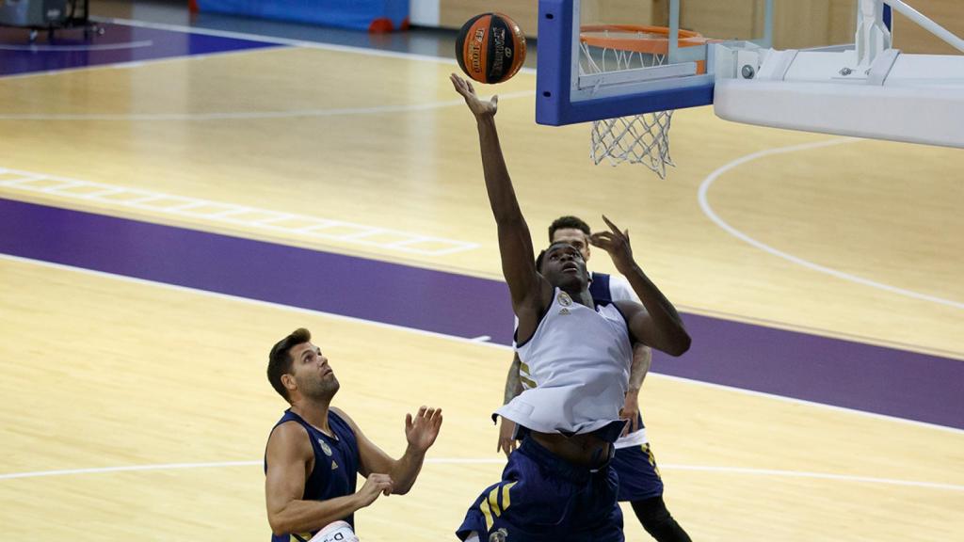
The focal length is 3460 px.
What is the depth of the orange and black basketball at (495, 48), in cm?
1318.0
